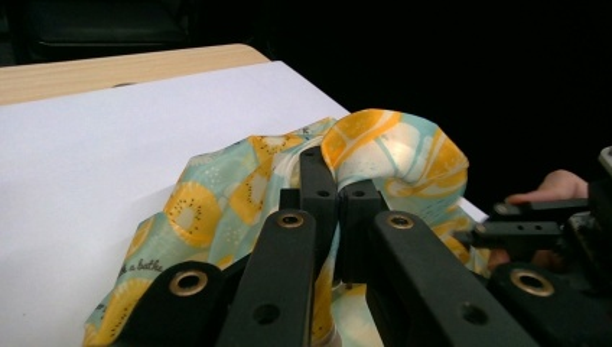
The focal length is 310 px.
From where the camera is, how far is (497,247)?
0.685 feet

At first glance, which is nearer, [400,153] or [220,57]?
[400,153]

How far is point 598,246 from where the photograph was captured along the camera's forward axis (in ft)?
0.586

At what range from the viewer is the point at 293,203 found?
0.096 metres

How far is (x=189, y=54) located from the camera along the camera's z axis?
18.27 inches

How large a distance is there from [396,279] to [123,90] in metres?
0.359

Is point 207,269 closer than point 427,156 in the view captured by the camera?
Yes

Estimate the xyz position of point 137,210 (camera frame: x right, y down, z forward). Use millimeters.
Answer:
(-130, 29, 242)

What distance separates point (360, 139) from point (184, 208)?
0.408 ft

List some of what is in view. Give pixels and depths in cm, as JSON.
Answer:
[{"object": "cloth", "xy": [361, 155], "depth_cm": 11.1}]

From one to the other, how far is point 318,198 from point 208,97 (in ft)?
1.072

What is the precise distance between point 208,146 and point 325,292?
262mm

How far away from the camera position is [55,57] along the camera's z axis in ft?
2.524

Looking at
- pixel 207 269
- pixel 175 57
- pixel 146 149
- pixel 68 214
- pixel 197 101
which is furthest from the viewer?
pixel 175 57

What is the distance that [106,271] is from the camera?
0.671 ft

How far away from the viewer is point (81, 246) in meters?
0.210

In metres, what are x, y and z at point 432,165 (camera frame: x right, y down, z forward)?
(0.052, -0.003, 0.126)

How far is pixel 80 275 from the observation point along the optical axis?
0.198m
